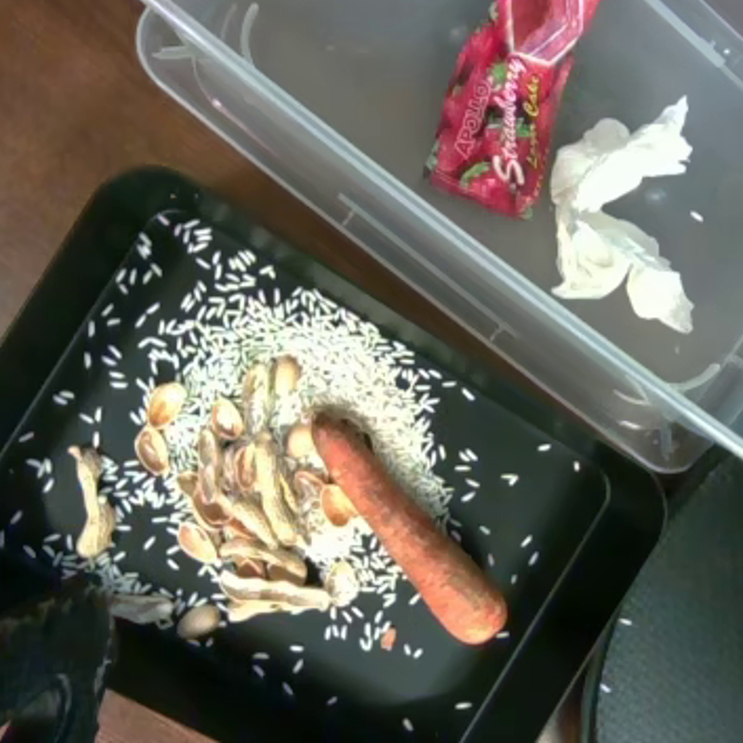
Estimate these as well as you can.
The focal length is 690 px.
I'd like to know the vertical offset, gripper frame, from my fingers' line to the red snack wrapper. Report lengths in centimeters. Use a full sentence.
In the gripper's frame, the red snack wrapper sits relative to its pointing line, up or down, at 4.5 cm up.

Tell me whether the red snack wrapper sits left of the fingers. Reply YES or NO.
NO.

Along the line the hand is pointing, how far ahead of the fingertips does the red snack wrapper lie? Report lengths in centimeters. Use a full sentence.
Along the gripper's pointing direction, the red snack wrapper lies ahead of the fingertips by 24.6 cm.

